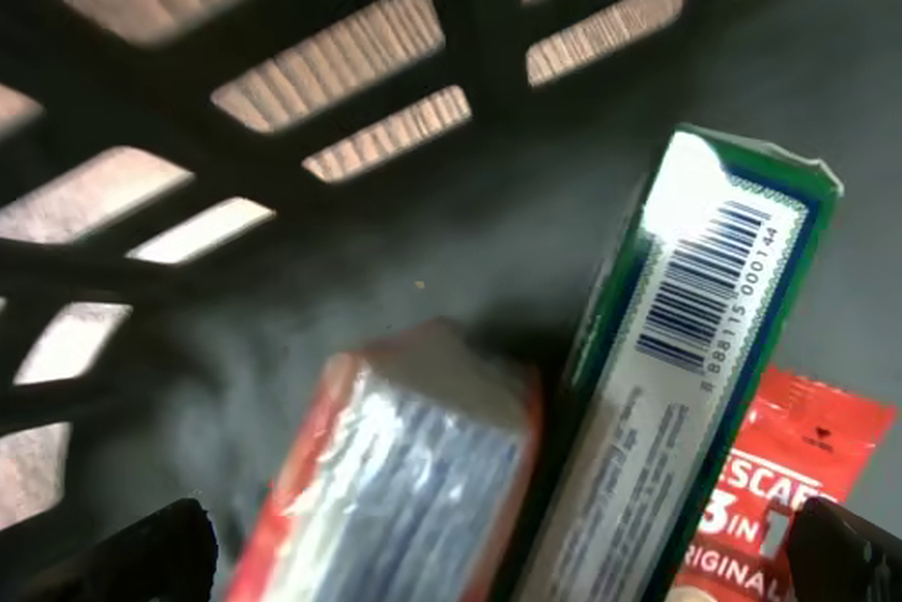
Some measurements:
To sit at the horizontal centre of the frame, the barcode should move left.
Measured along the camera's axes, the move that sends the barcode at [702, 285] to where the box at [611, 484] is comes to 12 mm to the left, 27 mm down and 2 mm forward.
